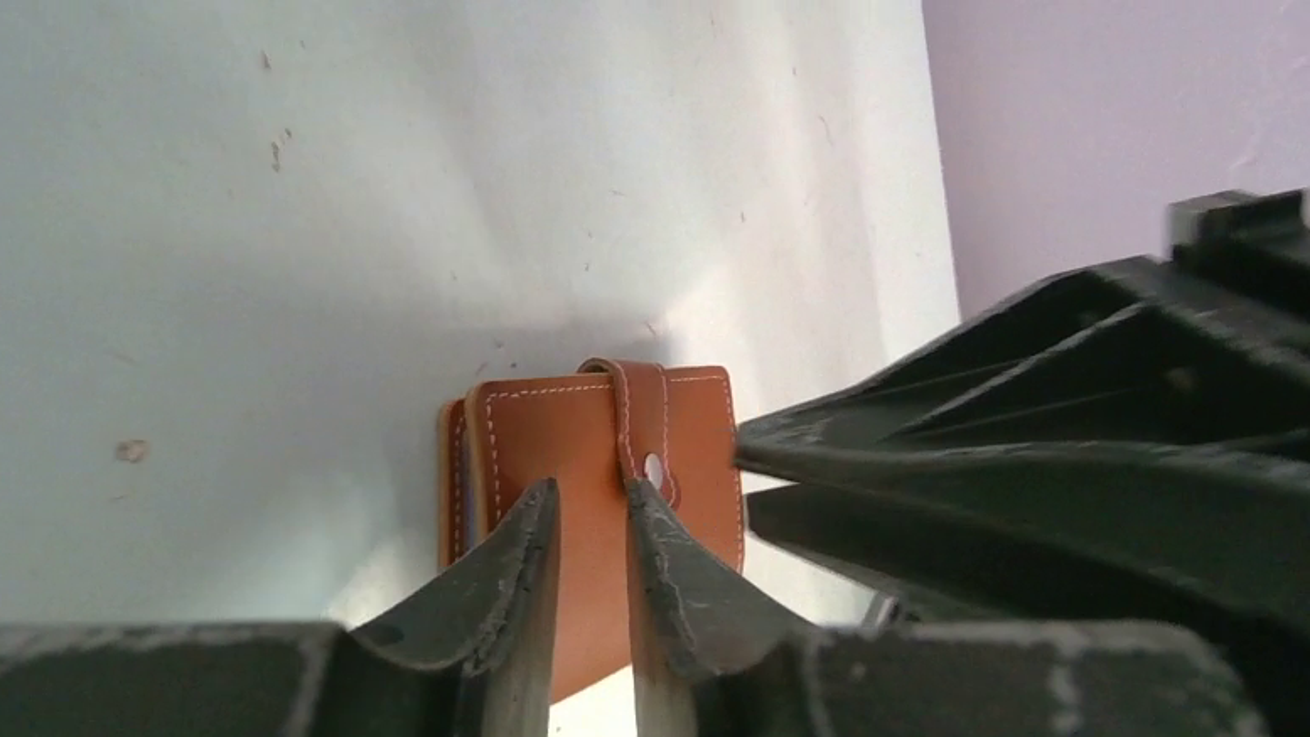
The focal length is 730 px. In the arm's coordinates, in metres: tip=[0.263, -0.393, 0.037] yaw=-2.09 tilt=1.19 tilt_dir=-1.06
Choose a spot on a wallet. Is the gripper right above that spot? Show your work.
Wallet: pixel (607, 425)
Where the gripper would land: (591, 493)
Gap right in the picture: about 0.020 m
Gap up in the picture: about 0.015 m
Picture right, in the arm's axes = (cos(yaw), sin(yaw)) = (cos(-2.09), sin(-2.09)) = (-0.496, -0.868)
Picture up, in the arm's axes = (-sin(yaw), cos(yaw)) = (0.868, -0.496)
Move = gap right * picture right + gap up * picture up = 0.020 * (-0.496, -0.868) + 0.015 * (0.868, -0.496) = (0.003, -0.025) m
Target = tip + move = (0.263, -0.393) + (0.003, -0.025) = (0.266, -0.418) m
Length of the move = sqrt(0.003^2 + (-0.025)^2) = 0.025 m
Lined up (within 0.02 m)? 0.025 >= 0.02, so no
